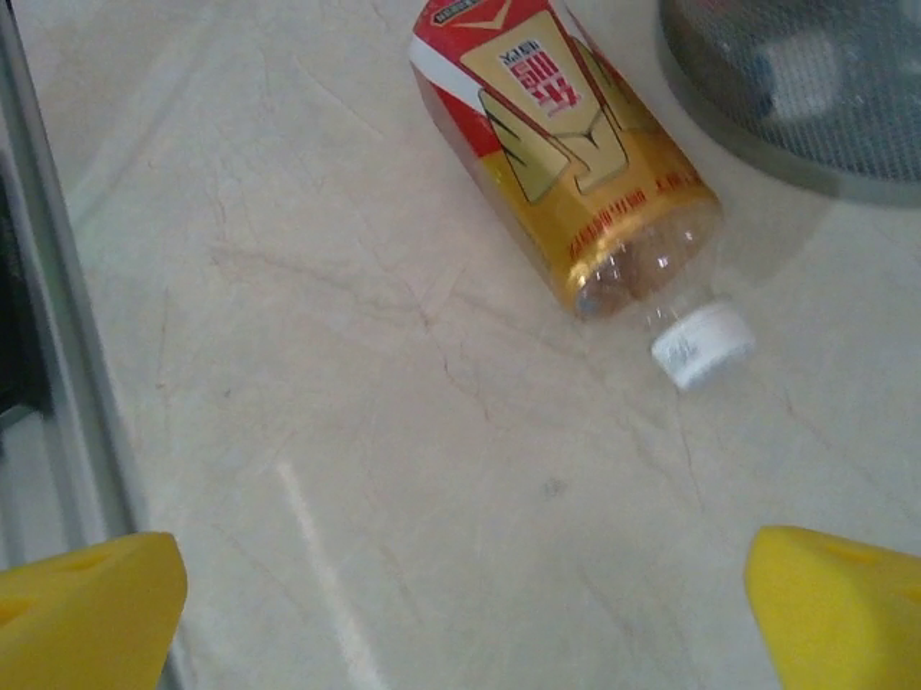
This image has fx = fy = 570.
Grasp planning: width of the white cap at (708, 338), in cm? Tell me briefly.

About 1.9 cm, judging by the image.

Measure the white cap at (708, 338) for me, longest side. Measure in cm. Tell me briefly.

Maybe 2.9 cm.

